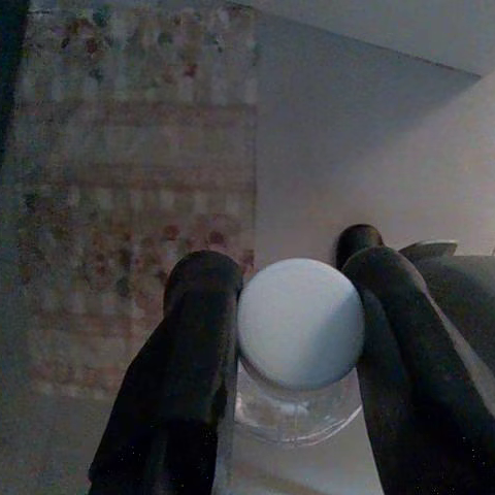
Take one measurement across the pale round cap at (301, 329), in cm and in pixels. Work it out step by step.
True size ≈ 2.6 cm
Opposite edges: (301, 259), (301, 389)
Size in pixels = 389 - 259 = 130 px
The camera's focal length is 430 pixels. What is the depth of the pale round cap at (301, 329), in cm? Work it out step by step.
Depth = focal length * true size / size in pixels = 430 * 2.6 / 130 = 8.6 cm
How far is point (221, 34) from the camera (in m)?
0.614
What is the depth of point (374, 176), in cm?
61.0
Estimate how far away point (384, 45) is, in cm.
58.0
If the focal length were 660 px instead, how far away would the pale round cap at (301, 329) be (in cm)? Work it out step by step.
Depth = focal length * true size / size in pixels = 660 * 2.6 / 130 = 13.2 cm
